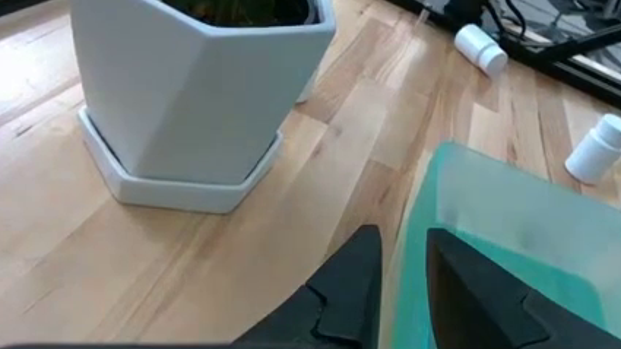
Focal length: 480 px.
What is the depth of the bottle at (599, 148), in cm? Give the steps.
Real span ≈ 3.8 cm
Edge pixels: (585, 135), (614, 161)
Span in the image = √((614 - 585)² + (161 - 135)²) = 39 px
Depth = focal length × real span / span in the image = 480 × 3.8 / 39 = 46.8 cm
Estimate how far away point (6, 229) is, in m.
0.251
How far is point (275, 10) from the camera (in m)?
0.282
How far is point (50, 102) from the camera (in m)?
0.330
